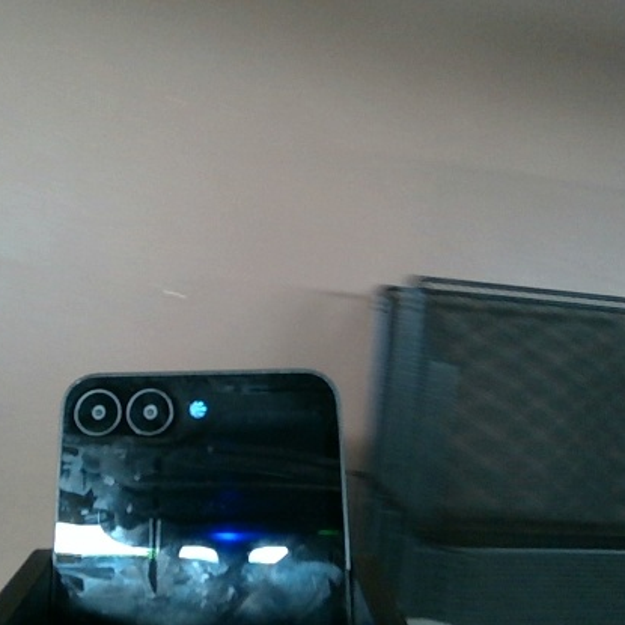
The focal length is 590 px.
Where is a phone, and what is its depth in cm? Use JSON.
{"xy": [202, 560], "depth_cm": 14.5}
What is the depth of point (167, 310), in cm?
40.5
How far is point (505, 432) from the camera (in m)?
0.43
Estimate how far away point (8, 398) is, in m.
0.40
